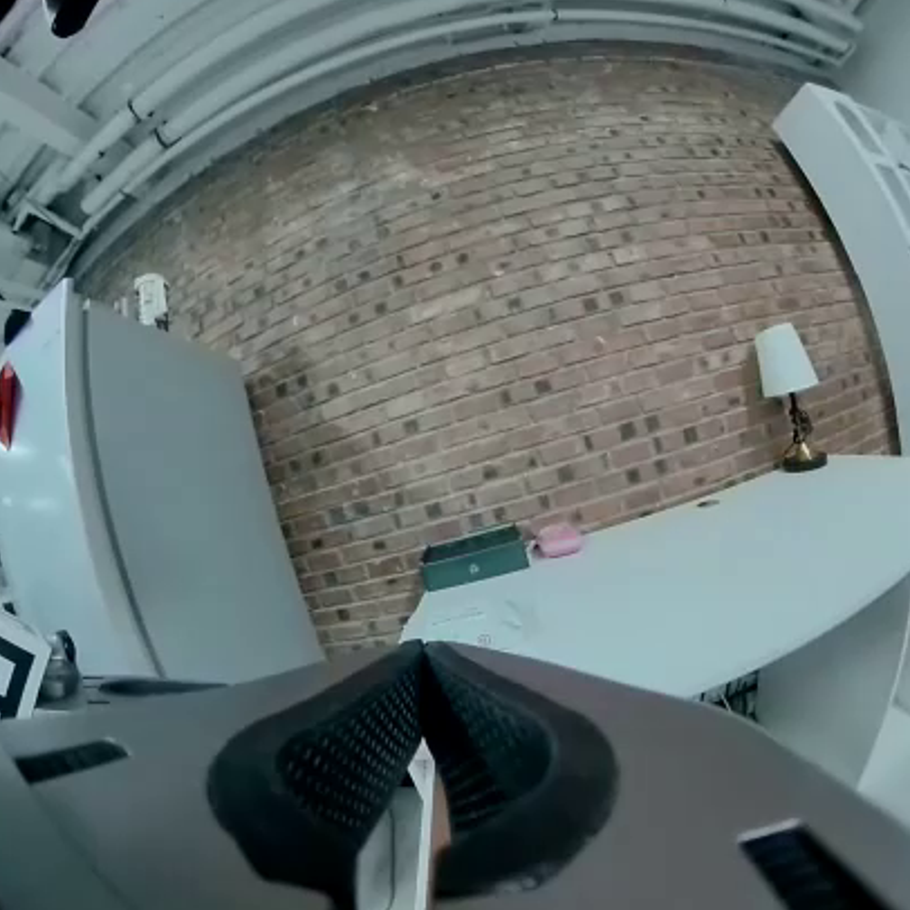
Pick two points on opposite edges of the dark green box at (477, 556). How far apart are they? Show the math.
Real size: about 24.8 cm
Endpoints: (423, 571), (522, 545)
Size in the image = sqrt((522 - 423)^2 + (571 - 545)^2) = 102 px
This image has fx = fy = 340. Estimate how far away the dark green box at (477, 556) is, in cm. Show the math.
Distance = focal length * real size / size in the image = 340 * 24.8 / 102 = 82.7 cm
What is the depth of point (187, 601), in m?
0.566
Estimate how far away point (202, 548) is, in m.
0.653
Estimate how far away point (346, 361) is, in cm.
98.1
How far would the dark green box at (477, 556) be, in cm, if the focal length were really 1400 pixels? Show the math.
Distance = focal length * real size / size in the image = 1400 * 24.8 / 102 = 340.4 cm
